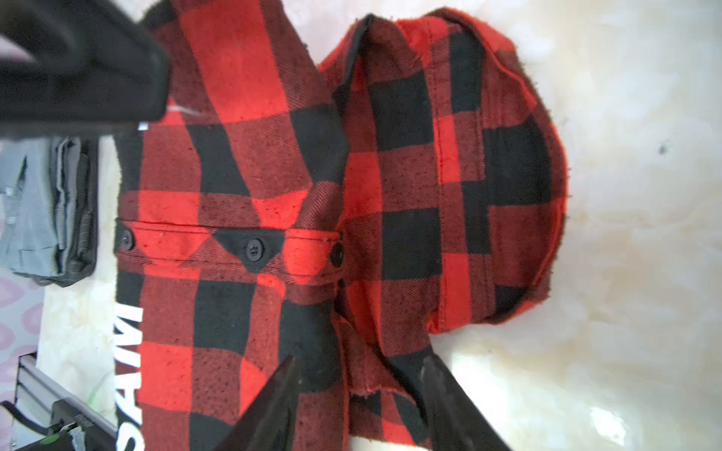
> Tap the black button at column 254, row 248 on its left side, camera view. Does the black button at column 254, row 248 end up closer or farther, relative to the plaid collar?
closer
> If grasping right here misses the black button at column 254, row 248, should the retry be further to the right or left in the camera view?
left
